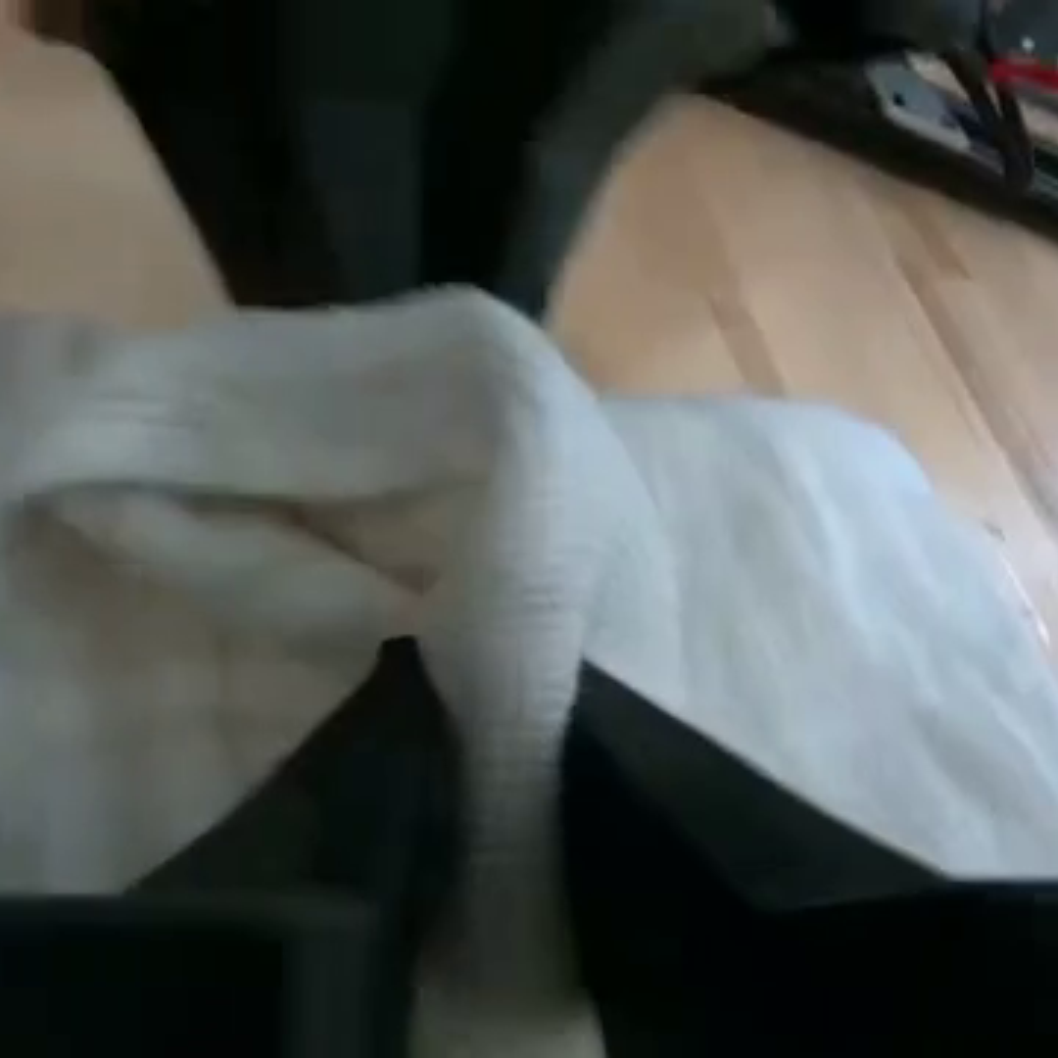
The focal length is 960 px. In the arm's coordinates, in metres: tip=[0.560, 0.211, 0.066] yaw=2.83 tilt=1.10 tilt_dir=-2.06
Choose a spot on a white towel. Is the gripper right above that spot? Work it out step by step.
White towel: pixel (495, 559)
Spot straight below the gripper: (513, 691)
Gap right in the picture ≈ -0.011 m
Gap up in the picture ≈ -0.001 m
Picture right, in the arm's axes = (cos(yaw), sin(yaw)) = (cos(2.83), sin(2.83)) = (-0.952, 0.307)
Picture up, in the arm's axes = (-sin(yaw), cos(yaw)) = (-0.307, -0.952)
Move = gap right × picture right + gap up × picture up = -0.011 × (-0.952, 0.307) + (-0.001) × (-0.307, -0.952) = (0.011, -0.002) m
New position = tip + move = (0.560, 0.211) + (0.011, -0.002) = (0.571, 0.209) m
Length of the move = √(0.011² + (-0.002)²) = 0.011 m
Lined up (within 0.02 m)? 0.011 < 0.02, so yes
